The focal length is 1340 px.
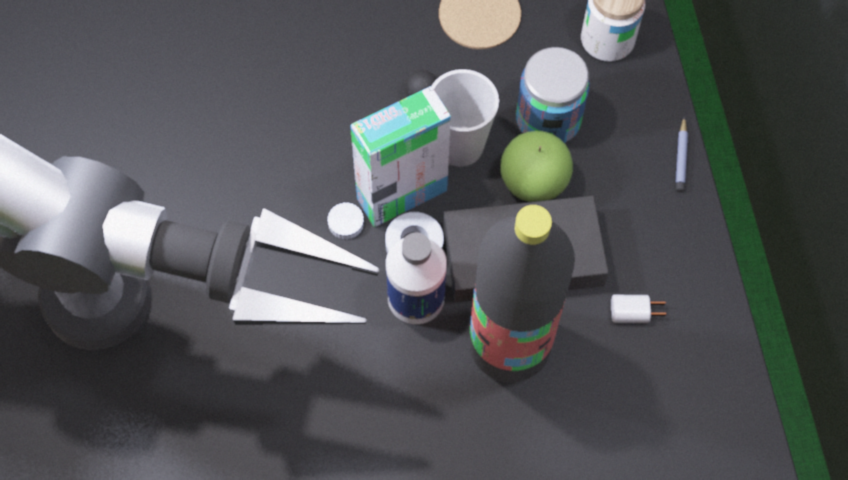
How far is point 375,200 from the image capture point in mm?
1430

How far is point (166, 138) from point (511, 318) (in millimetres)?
509

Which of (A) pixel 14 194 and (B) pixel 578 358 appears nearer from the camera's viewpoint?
(A) pixel 14 194

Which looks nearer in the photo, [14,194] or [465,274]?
[14,194]

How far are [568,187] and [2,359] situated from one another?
64.5cm

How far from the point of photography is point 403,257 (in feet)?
4.380

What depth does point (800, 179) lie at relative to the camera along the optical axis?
6.672 ft

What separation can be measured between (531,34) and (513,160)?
21.4 centimetres

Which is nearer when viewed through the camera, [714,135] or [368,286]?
[368,286]

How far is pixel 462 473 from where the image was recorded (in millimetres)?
1376

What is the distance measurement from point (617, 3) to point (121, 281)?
62.2 cm

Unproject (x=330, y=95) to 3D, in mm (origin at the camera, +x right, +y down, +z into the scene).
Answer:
(-109, -168, 1558)

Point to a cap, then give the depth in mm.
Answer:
(345, 221), 1478 mm

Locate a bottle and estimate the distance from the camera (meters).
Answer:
(416, 278), 1.347 meters

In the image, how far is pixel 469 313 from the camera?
144.8cm

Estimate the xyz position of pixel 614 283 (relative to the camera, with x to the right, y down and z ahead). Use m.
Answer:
(0.208, 0.048, 1.464)

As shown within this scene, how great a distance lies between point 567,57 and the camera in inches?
57.61

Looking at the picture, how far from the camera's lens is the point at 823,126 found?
1912 millimetres

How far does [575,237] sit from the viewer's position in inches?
56.88
